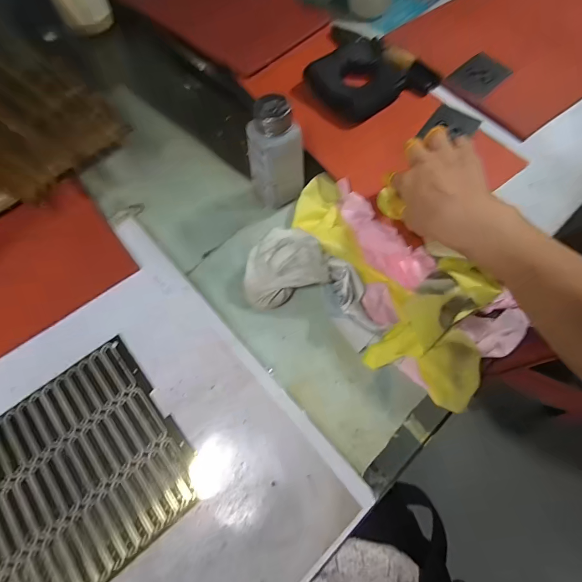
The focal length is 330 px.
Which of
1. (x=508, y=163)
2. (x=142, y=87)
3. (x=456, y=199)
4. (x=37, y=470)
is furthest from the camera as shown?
(x=142, y=87)

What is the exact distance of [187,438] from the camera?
32.8 centimetres

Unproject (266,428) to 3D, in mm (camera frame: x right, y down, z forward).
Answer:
(-25, 138, 330)

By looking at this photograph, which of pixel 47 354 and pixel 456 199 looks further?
pixel 47 354

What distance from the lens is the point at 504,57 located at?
0.652 meters

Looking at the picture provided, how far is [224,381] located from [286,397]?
0.224 ft

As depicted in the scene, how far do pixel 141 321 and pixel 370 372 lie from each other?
26.5cm

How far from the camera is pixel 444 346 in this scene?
1.153 feet

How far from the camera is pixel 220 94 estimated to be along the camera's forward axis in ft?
1.725

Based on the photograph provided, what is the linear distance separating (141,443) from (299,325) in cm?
20.1

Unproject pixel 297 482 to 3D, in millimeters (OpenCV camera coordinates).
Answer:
(6, 181, 311)

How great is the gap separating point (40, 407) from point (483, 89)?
70.7cm

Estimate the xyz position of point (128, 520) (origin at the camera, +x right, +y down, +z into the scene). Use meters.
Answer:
(-0.148, 0.210, 0.302)

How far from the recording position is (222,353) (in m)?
0.361

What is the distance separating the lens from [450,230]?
0.279 metres

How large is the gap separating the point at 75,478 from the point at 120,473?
4.2 cm

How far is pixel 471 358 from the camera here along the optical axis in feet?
1.142

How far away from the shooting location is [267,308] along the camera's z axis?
382mm

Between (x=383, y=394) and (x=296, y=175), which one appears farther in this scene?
(x=296, y=175)

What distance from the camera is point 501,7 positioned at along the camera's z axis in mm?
604

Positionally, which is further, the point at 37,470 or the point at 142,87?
the point at 142,87

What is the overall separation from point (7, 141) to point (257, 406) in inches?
15.97

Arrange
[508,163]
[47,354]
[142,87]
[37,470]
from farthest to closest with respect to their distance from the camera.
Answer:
[142,87]
[508,163]
[47,354]
[37,470]
